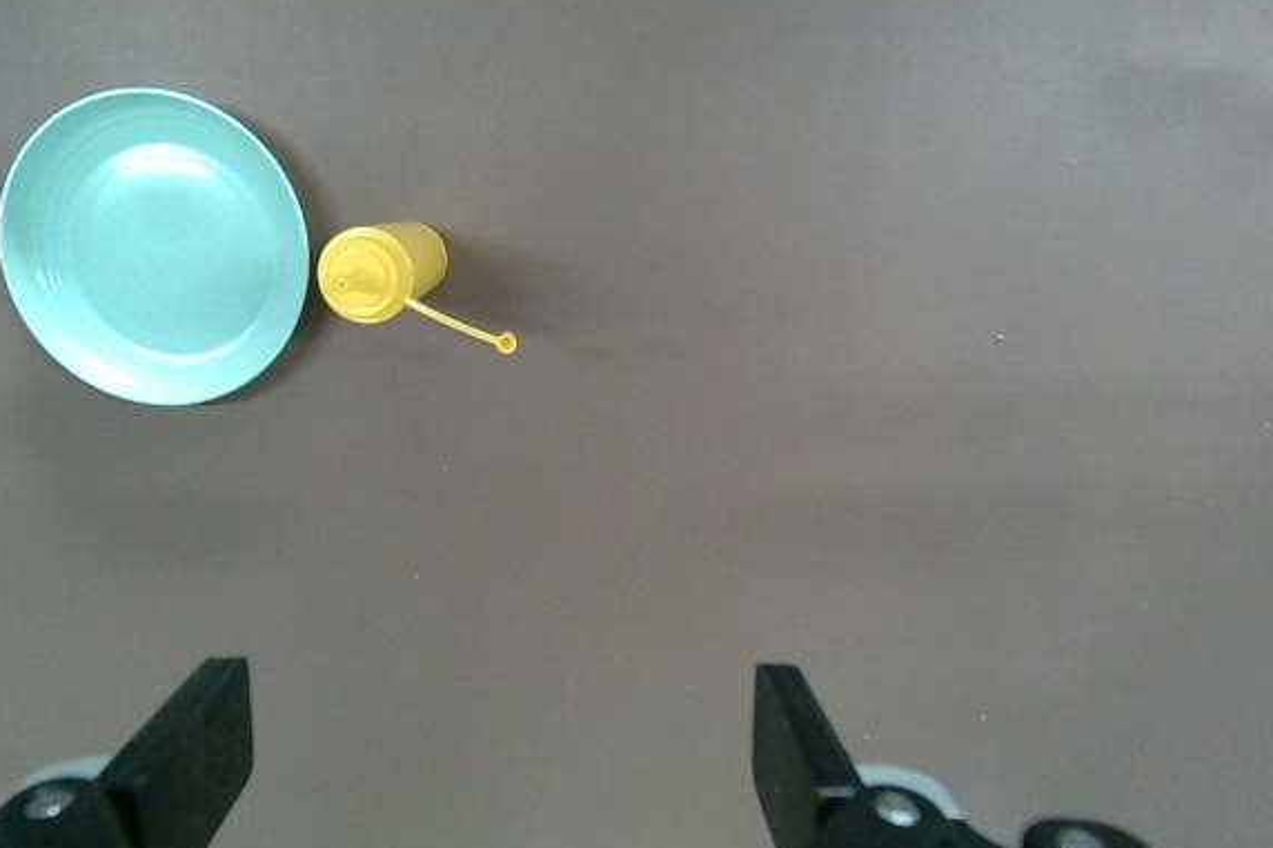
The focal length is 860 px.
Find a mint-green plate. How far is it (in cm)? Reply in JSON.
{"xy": [152, 237], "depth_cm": 55.7}
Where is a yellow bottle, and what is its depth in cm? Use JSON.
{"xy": [379, 270], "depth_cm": 41.1}
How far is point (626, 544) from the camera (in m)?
0.597
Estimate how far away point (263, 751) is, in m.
0.638
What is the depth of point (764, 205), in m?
0.547
